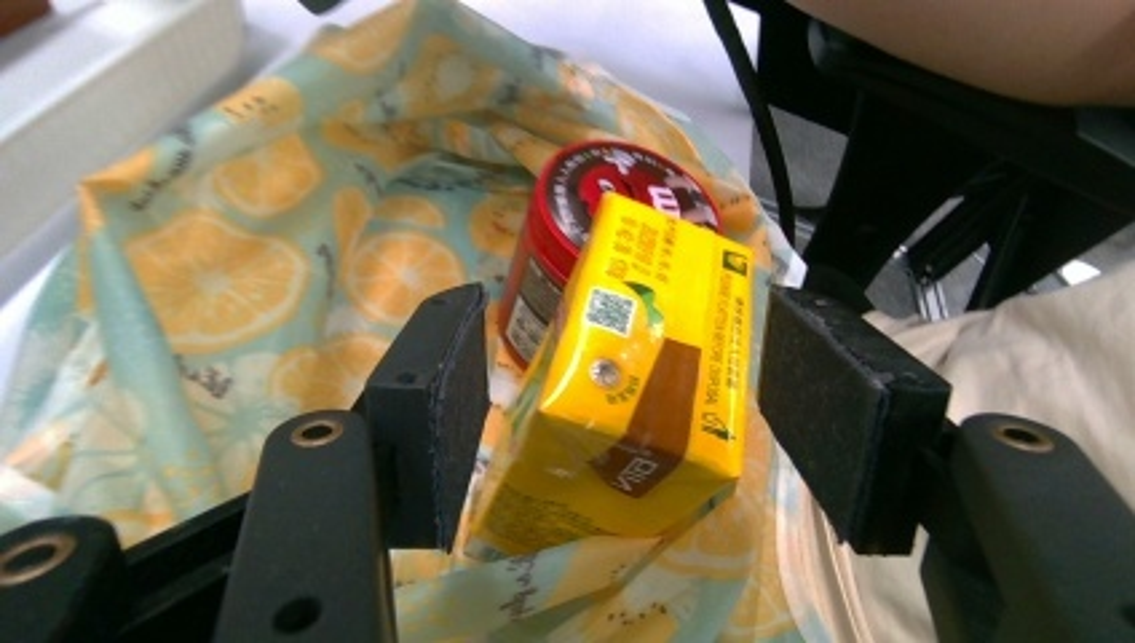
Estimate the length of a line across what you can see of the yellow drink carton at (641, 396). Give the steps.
True size: about 7.5 cm
Opposite edges: (588, 534), (706, 232)
Size in the image = sqrt((706 - 588)^2 + (534 - 232)^2) = 324 px
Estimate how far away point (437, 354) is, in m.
0.078
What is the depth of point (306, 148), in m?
0.216
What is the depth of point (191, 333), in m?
0.158
